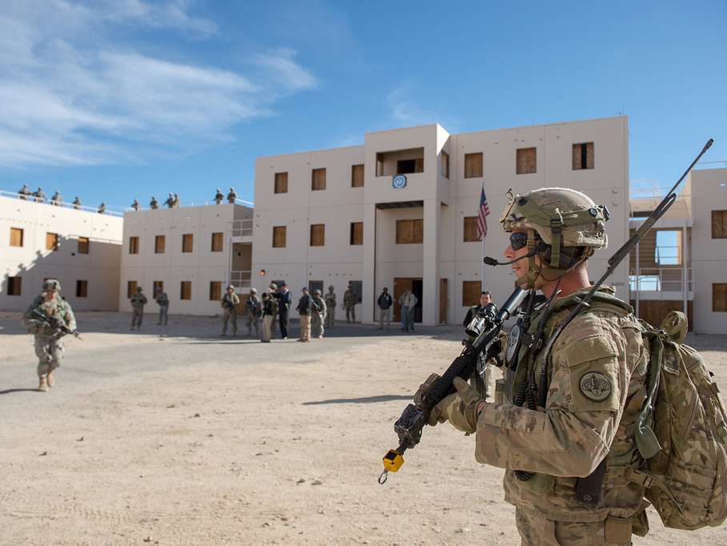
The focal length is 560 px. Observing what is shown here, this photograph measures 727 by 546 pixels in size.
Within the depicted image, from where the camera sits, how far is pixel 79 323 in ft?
82.9

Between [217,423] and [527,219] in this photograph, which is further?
[217,423]

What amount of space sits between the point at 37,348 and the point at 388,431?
234 inches

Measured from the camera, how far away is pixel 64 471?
4.94 metres

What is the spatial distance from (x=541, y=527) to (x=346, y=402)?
20.9 ft

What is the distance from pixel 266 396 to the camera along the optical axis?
8.61m

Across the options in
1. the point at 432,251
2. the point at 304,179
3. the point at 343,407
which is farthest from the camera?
the point at 304,179

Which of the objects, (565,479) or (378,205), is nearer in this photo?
(565,479)

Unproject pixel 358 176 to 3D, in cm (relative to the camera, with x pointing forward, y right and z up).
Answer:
(2926, -25, 507)

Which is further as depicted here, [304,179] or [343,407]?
[304,179]

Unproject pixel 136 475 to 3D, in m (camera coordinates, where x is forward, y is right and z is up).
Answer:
(4.90, -2.01, -1.78)

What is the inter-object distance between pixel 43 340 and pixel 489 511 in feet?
24.8

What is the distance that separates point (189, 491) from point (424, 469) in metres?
2.10

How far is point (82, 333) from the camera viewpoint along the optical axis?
19.0 metres

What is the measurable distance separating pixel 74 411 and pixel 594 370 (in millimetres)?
7423

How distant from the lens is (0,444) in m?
5.70

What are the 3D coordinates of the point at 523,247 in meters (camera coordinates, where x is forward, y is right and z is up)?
(2.21, 0.63, 0.10)

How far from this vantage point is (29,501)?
4.24 m

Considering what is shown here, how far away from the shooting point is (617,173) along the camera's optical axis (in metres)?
23.7

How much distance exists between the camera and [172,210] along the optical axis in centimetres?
3663

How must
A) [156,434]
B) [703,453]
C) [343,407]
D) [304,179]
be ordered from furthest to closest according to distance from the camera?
[304,179] > [343,407] > [156,434] > [703,453]

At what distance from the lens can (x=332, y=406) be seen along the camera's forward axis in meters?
7.93

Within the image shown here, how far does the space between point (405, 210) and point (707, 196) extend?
1326 centimetres
